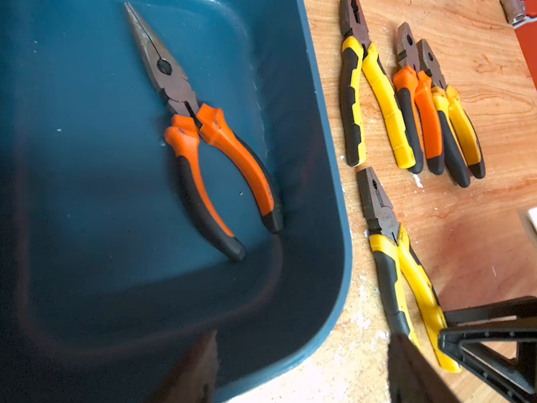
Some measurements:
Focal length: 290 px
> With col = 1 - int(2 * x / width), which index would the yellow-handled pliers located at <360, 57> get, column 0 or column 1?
column 0
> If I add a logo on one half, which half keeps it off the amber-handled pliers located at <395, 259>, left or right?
left
